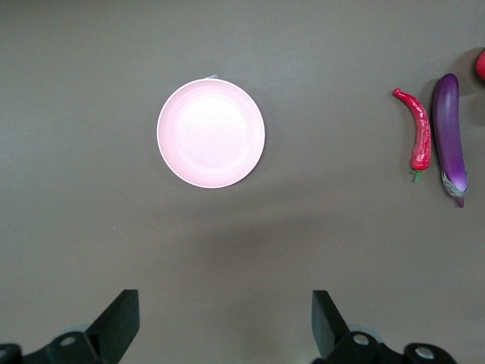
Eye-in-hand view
How distant is the pink plate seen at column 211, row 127 from the gripper fingertips? Use metres. Leave out the unit.
0.427

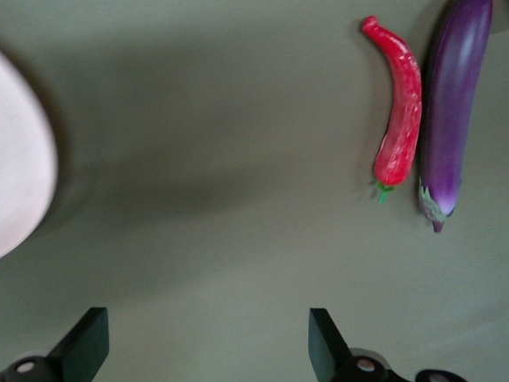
How distant is the plate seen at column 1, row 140 from the gripper fingertips? Use metres. Leave out the unit.
0.195

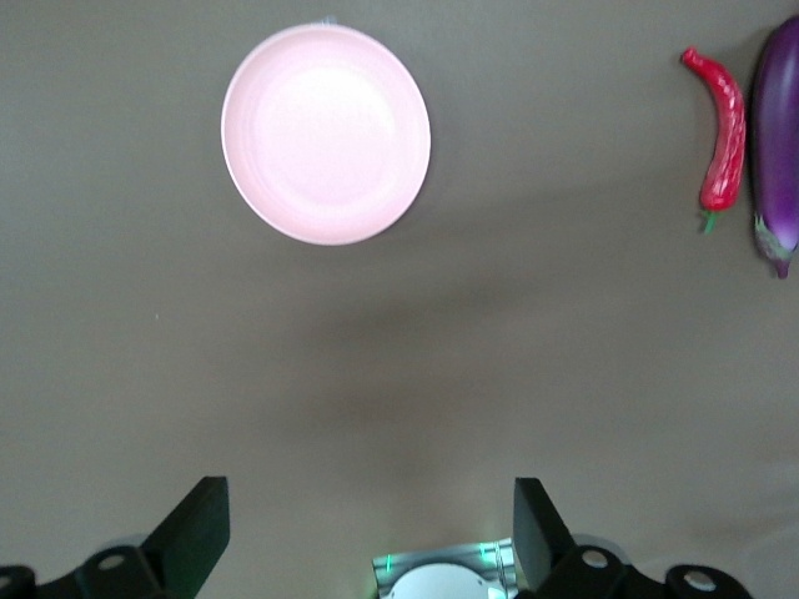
How distant is the pink plate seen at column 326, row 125 from the gripper fingertips? Use metres. Leave out the unit.
0.391

